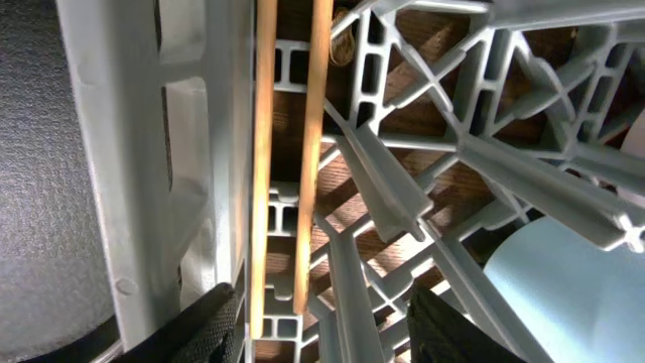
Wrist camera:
1. Of the light-blue cup at pixel (564,282) and point (468,230), which sits deeper in the scene? Use a full sentence.
Given the light-blue cup at pixel (564,282) and point (468,230), the farther one from the lens is point (468,230).
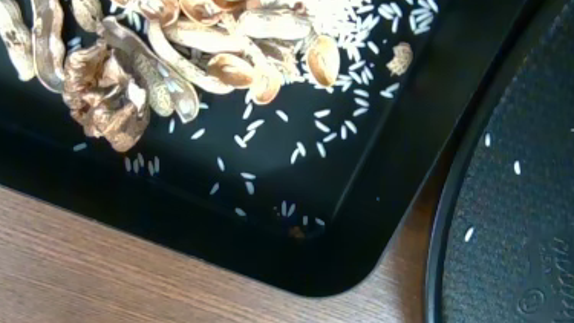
2. Of point (328,112) and the round tray at pixel (564,268), which sits deeper in the scene? Use a full sentence.
Given point (328,112) and the round tray at pixel (564,268), the farther one from the lens is the round tray at pixel (564,268).
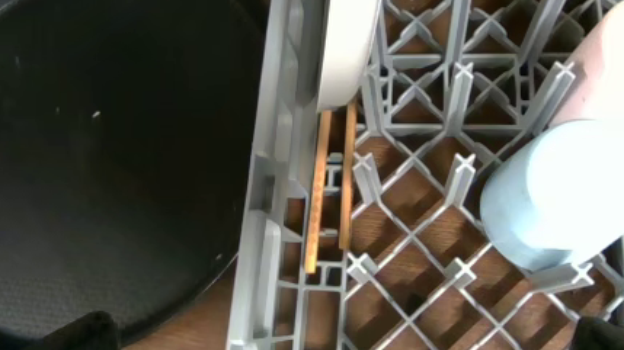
3. Of the light-blue cup at pixel (568,198) and point (312,131), which sits deeper in the scene? Use a full sentence.
Given the light-blue cup at pixel (568,198) and point (312,131), the farther one from the lens is point (312,131).
